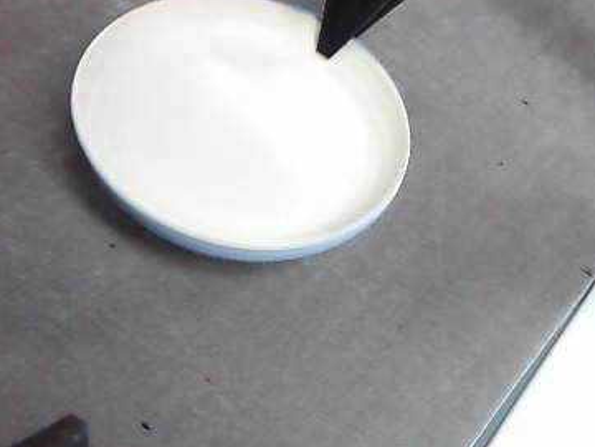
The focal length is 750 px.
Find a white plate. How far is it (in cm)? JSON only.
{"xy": [232, 128], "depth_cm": 52.3}
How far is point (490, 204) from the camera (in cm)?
55.5
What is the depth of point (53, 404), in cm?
42.0
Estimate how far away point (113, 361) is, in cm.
43.8
